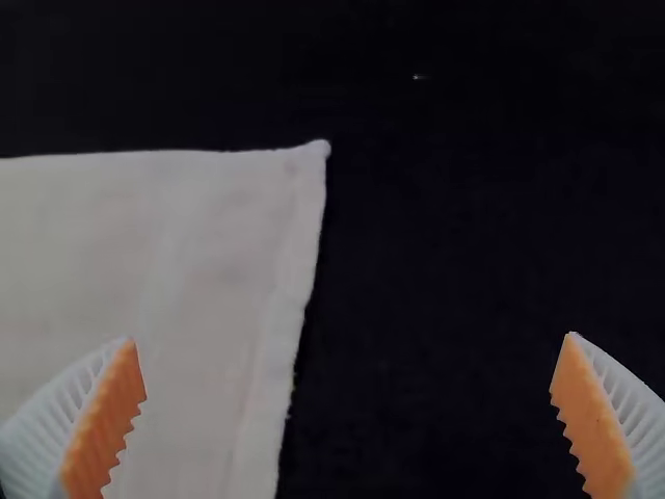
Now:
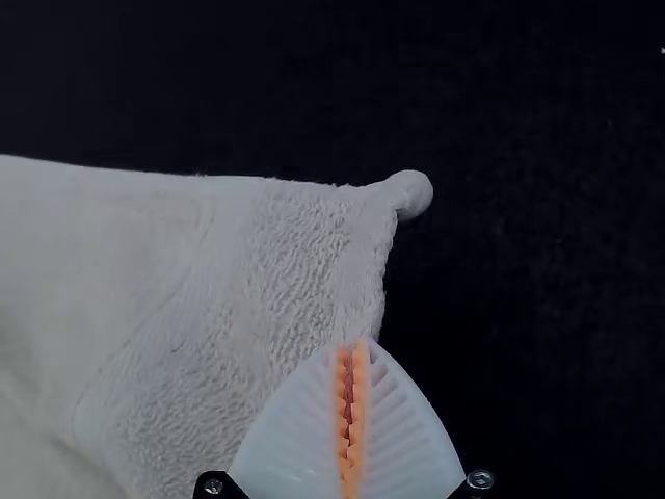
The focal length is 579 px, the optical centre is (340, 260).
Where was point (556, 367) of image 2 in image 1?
[345, 272]
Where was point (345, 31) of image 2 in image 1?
[198, 95]
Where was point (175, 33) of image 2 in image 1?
[77, 105]
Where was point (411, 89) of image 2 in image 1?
[242, 128]
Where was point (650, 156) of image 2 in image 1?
[402, 145]
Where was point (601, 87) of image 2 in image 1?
[368, 109]
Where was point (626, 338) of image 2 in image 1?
[391, 250]
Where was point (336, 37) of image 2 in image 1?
[192, 100]
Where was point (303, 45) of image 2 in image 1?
[170, 107]
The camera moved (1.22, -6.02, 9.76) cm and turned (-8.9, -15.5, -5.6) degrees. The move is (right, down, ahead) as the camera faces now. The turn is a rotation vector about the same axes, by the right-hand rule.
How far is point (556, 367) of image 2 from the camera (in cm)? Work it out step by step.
In image 1: (345, 272)
Lens distortion: too large to triangulate
Depth by eye ≈ 14.7 cm
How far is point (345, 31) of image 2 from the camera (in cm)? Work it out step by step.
In image 1: (198, 95)
Lens distortion: too large to triangulate
Depth by eye ≈ 22.1 cm
